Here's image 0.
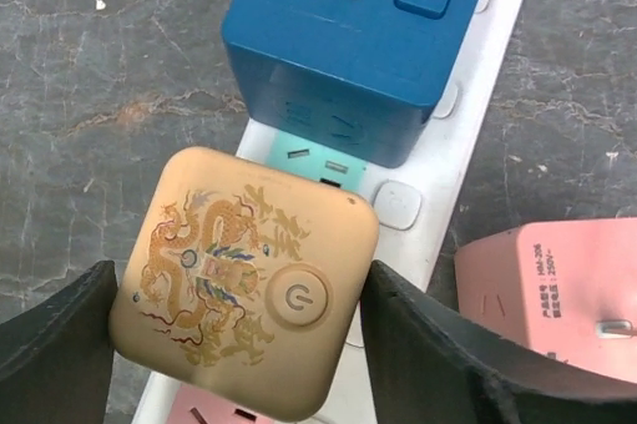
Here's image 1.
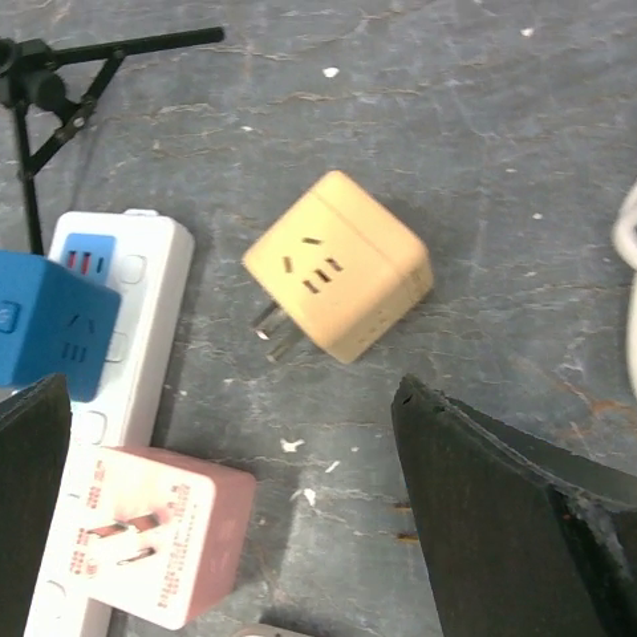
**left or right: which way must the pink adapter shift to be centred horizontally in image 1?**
right

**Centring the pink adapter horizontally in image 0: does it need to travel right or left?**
left

